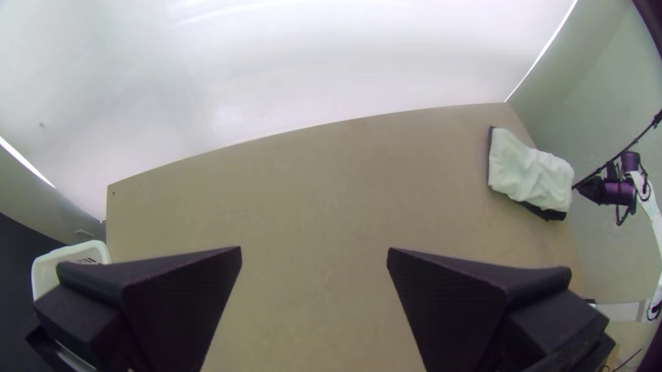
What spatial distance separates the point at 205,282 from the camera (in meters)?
0.07

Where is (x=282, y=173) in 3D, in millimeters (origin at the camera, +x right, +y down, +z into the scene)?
(-90, -23, 461)

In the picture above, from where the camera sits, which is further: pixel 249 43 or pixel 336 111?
pixel 336 111

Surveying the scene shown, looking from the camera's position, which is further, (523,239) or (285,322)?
(523,239)

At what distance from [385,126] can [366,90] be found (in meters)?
0.15

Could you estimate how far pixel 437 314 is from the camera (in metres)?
0.07

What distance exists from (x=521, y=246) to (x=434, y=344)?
23.24 inches

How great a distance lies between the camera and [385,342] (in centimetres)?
35.2

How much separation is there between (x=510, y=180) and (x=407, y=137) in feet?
0.92

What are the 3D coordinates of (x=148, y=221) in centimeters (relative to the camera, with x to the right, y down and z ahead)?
(-35.4, 6.7, 38.2)

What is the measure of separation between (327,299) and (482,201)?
0.40 metres

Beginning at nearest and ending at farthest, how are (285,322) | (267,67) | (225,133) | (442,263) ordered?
(442,263)
(285,322)
(267,67)
(225,133)

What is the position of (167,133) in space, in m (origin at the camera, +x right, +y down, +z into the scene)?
(-0.401, -0.133, 0.506)

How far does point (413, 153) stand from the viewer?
52.0cm

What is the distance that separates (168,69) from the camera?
0.37 metres

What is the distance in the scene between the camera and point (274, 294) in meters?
0.37

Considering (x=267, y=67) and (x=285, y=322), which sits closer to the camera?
(x=285, y=322)

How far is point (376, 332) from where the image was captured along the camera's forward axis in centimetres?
35.9

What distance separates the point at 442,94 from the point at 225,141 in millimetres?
701

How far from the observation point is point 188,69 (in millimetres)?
390

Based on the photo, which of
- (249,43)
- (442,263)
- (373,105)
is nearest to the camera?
(442,263)

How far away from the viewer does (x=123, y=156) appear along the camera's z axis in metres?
0.49

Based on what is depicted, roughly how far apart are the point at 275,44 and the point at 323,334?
0.53 metres
